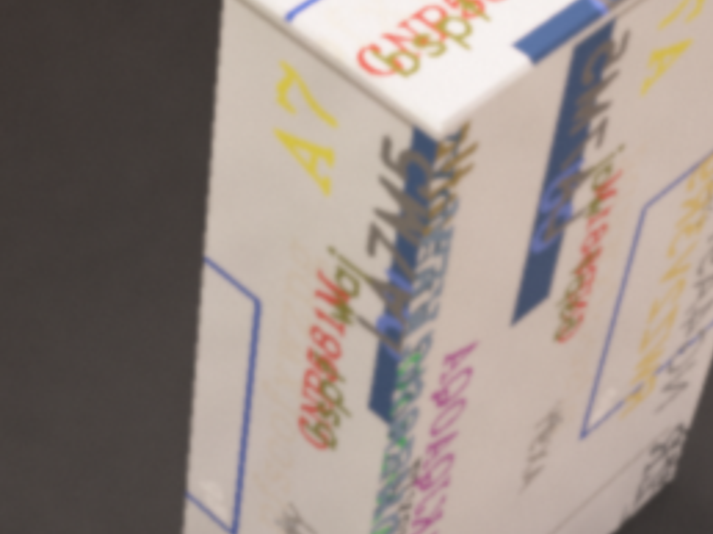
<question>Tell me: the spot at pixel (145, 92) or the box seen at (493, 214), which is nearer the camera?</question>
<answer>box seen at (493, 214)</answer>
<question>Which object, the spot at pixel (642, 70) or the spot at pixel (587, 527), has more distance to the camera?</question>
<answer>spot at pixel (587, 527)</answer>
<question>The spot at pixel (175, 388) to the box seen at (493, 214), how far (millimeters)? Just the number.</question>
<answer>168</answer>
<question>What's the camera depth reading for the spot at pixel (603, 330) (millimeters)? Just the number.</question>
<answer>376</answer>
